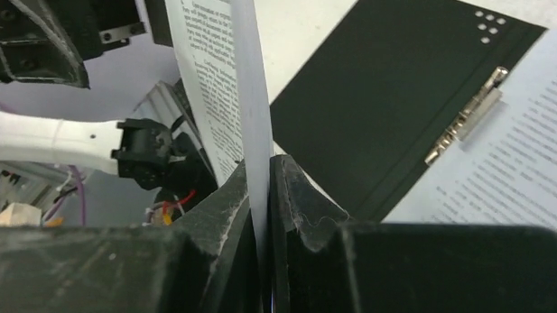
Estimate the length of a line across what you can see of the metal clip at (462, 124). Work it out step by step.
Actual span ~ 13.6 cm
Opposite edges: (428, 165), (508, 71)
Span in pixels = sqrt((508 - 428)**2 + (165 - 71)**2) = 123 px
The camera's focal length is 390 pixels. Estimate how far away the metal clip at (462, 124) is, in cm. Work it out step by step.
Distance = focal length * actual span / span in pixels = 390 * 13.6 / 123 = 43.1 cm
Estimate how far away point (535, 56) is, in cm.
42.3
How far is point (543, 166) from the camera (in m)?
0.375
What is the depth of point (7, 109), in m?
0.736
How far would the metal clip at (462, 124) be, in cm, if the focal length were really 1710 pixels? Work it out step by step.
Distance = focal length * actual span / span in pixels = 1710 * 13.6 / 123 = 189.1 cm
